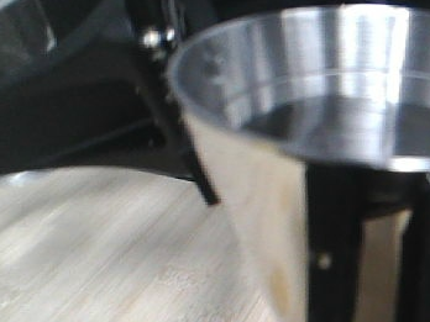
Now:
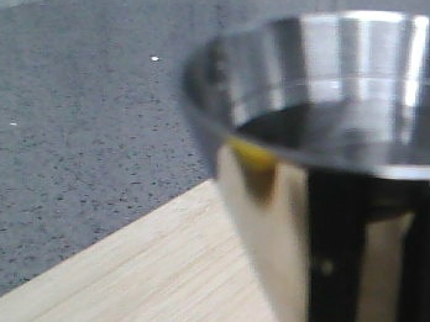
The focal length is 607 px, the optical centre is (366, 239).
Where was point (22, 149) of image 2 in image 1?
out of view
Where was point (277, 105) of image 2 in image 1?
moved
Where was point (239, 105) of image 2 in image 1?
moved
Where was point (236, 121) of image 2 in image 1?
moved
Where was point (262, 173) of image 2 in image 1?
on the gripper
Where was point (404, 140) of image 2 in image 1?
moved
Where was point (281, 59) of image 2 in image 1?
moved
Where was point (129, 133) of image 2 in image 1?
out of view
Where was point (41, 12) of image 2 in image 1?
out of view
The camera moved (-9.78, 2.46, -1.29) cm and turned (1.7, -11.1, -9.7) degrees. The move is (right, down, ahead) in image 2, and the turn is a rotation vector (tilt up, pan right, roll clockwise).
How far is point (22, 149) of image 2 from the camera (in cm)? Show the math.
In image 1: out of view, so can't triangulate
Depth ≈ 31.2 cm
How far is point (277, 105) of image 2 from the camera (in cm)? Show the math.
In image 1: it moved, so can't triangulate
Depth ≈ 10.8 cm
